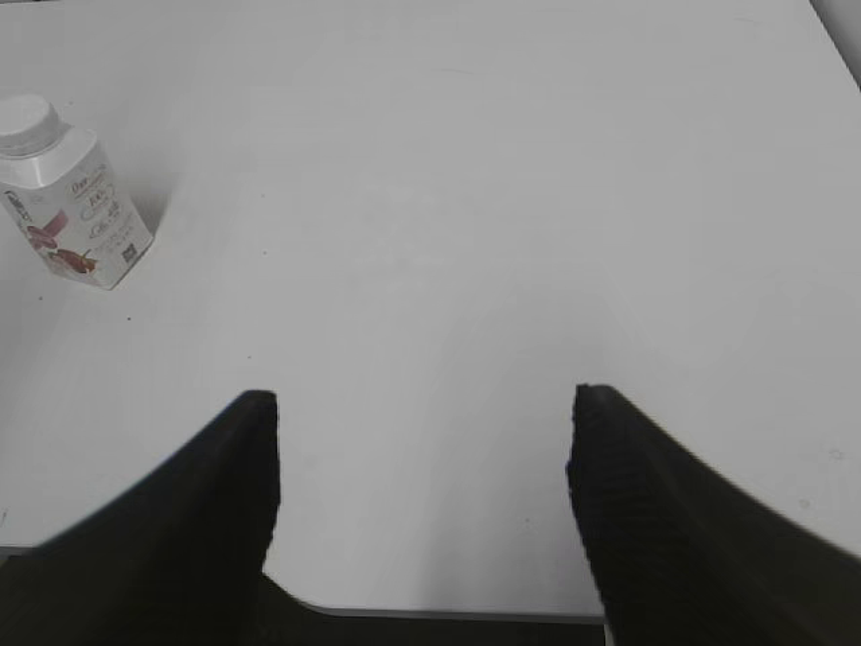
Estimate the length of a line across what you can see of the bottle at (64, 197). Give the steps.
Real size ~ 12.4 cm
Edges: (8, 98), (114, 286)
Apparent size = sqrt((114 - 8)**2 + (286 - 98)**2) = 216 px
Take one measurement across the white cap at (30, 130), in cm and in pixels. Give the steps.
Real size ~ 3.4 cm
Edges: (30, 94), (30, 154)
Apparent size = 154 - 94 = 60 px
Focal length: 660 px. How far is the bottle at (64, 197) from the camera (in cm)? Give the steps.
Distance from the camera = focal length * real size / apparent size = 660 * 12.4 / 216 = 37.9 cm
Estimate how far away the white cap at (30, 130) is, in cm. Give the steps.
Distance from the camera = focal length * real size / apparent size = 660 * 3.4 / 60 = 37.4 cm
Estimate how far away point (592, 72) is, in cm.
54.6
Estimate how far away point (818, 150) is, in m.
0.485
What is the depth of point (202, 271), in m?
0.437
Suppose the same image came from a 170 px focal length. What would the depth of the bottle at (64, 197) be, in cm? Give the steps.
Distance from the camera = focal length * real size / apparent size = 170 * 12.4 / 216 = 9.8 cm
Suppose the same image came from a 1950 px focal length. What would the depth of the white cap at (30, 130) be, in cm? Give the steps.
Distance from the camera = focal length * real size / apparent size = 1950 * 3.4 / 60 = 110.5 cm
